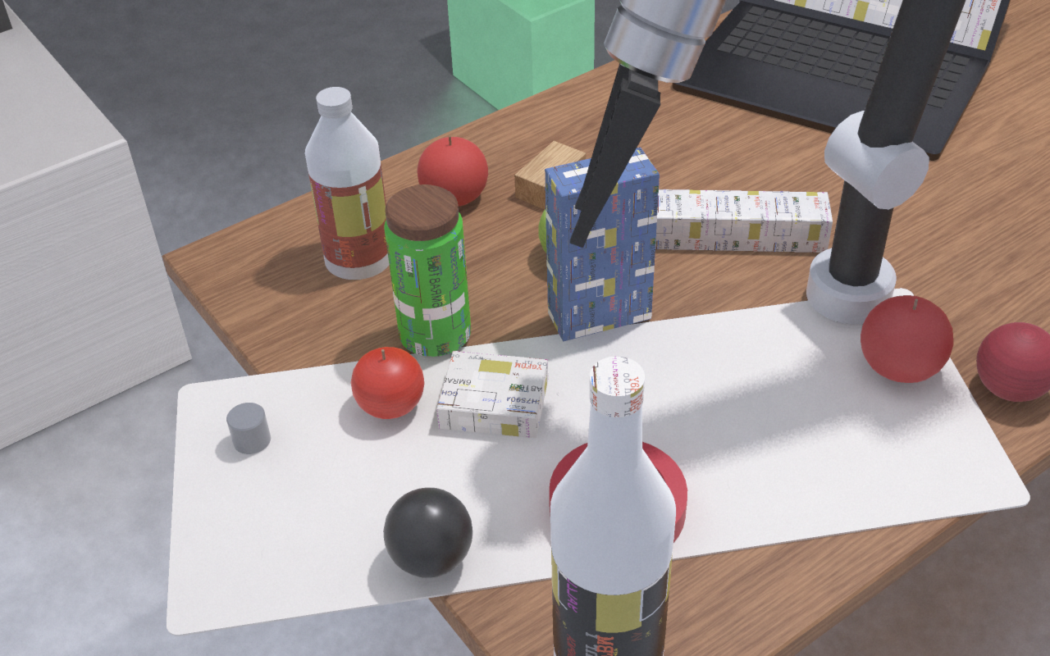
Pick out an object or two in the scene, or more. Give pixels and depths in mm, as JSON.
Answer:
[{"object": "box", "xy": [609, 254], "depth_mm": 1075}, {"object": "bottle", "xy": [612, 530], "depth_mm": 727}]

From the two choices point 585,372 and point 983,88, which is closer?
point 585,372

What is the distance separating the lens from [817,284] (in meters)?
1.128

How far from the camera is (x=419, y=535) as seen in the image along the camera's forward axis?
2.970 feet

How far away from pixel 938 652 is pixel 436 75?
161.0cm

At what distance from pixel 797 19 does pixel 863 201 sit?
1.699 ft

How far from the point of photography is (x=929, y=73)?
97.9 cm

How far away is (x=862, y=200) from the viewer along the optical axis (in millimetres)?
1056

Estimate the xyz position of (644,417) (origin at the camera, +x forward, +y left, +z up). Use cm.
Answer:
(106.0, -10.1, -7.6)

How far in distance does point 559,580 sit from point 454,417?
0.286m

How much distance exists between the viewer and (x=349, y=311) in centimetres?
117.0

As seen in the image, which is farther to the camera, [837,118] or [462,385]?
[837,118]

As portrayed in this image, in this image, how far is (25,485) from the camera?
191.0 cm

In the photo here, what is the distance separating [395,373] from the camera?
40.63 inches

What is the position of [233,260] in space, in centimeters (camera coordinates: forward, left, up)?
(122.8, 28.5, 6.6)

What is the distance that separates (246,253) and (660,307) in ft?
1.344

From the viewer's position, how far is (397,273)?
41.63 inches
